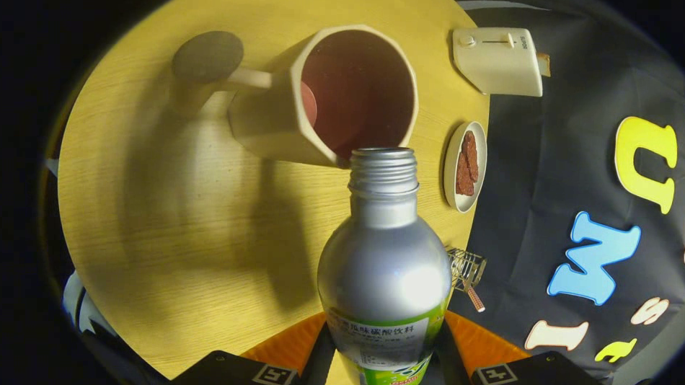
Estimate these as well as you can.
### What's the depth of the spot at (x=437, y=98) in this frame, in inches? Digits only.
14.9

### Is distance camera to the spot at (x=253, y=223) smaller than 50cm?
Yes.

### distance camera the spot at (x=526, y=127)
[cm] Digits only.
54.4

